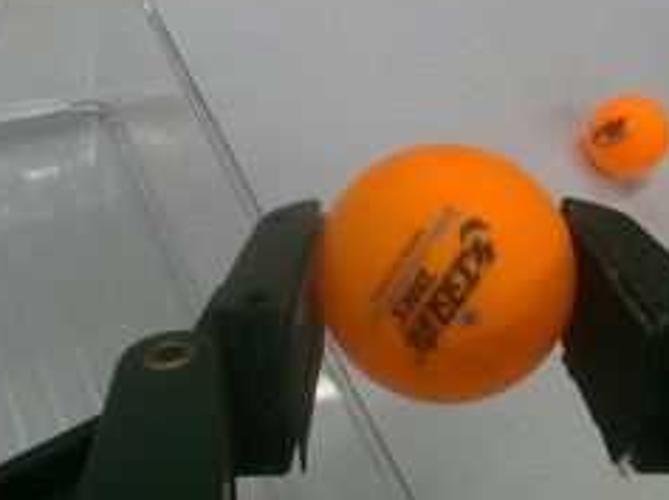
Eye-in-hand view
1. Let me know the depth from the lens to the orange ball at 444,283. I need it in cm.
6.9 cm
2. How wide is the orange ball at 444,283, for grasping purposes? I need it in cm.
3.4 cm
